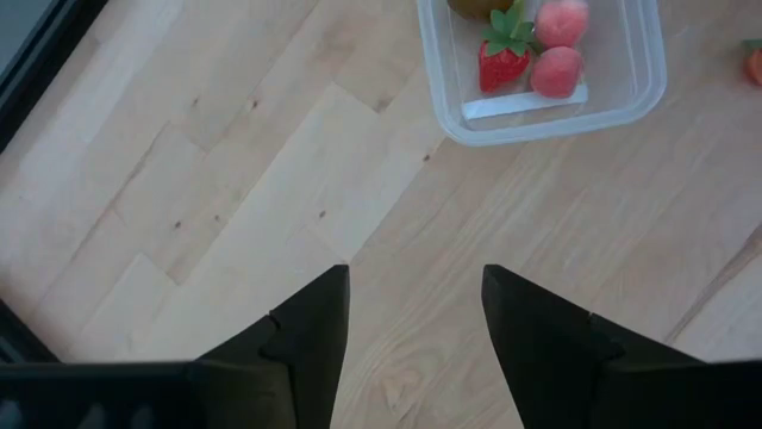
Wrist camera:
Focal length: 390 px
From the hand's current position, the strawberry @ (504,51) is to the right.
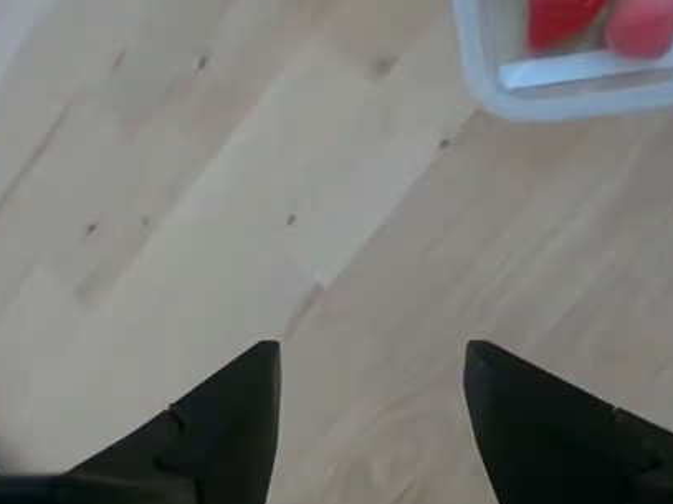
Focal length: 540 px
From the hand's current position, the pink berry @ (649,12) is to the right.
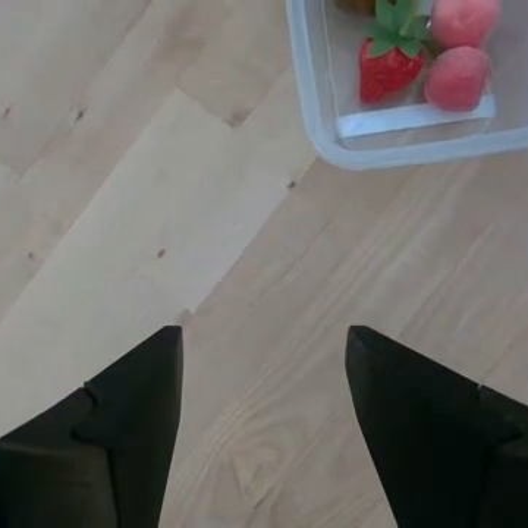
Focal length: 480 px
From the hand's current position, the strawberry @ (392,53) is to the right.
